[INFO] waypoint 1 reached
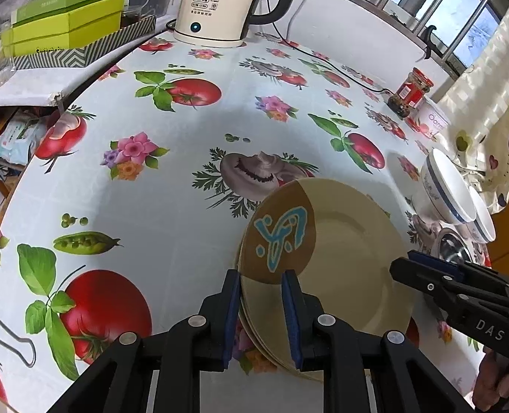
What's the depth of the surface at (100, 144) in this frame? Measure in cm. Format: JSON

{"result_cm": 17.3}

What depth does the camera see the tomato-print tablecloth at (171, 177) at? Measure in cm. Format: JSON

{"result_cm": 17.8}

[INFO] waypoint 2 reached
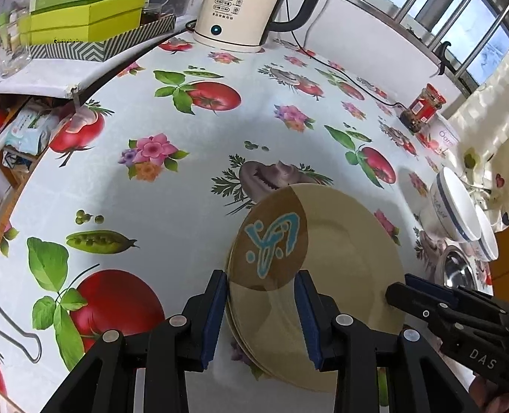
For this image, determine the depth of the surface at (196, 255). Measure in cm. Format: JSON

{"result_cm": 15.3}

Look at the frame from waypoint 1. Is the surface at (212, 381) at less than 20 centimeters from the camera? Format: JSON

{"result": true}

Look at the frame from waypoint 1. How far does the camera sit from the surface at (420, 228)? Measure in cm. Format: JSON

{"result_cm": 24.8}

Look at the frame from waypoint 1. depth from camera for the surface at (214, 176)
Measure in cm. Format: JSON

{"result_cm": 19.0}

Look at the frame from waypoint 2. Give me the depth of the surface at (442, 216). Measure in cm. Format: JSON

{"result_cm": 21.3}

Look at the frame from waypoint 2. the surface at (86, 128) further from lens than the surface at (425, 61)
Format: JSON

{"result": false}

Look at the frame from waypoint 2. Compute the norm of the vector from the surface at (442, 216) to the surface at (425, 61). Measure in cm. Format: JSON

{"result_cm": 59.7}

